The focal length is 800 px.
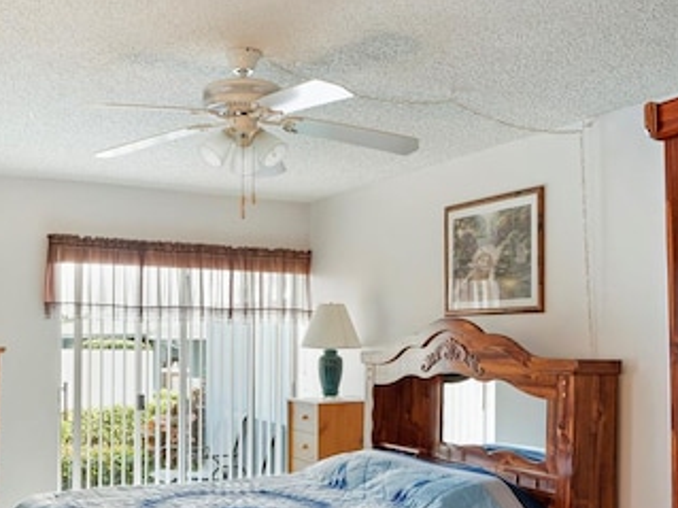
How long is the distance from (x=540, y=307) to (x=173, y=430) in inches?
108

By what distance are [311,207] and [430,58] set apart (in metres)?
3.27

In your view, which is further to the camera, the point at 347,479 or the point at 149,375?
the point at 149,375

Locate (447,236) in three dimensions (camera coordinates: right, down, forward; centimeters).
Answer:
(63, -9, 477)

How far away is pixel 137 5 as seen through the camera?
2529 millimetres

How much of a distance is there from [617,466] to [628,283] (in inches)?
32.5

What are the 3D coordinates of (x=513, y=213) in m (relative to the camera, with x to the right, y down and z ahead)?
(0.91, -0.20, 4.34)

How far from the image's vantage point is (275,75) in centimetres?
317

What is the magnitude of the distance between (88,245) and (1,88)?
6.86 ft

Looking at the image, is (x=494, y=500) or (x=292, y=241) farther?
(x=292, y=241)

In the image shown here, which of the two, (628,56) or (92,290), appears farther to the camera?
(92,290)

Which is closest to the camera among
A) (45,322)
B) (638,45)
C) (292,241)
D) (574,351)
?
(638,45)

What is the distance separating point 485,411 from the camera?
426cm

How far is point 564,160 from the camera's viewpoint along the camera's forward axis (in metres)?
4.07

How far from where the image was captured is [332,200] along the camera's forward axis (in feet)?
19.6

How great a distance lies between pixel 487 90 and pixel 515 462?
5.83ft

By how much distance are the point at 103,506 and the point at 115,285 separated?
2260 mm

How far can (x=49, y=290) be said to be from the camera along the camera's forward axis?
514cm

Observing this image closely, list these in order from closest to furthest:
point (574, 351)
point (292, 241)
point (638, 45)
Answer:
1. point (638, 45)
2. point (574, 351)
3. point (292, 241)

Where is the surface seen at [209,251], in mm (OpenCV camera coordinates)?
(-937, -11, 5713)

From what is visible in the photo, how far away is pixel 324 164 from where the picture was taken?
15.9 ft

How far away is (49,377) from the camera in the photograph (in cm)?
513

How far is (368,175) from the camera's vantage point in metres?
5.20
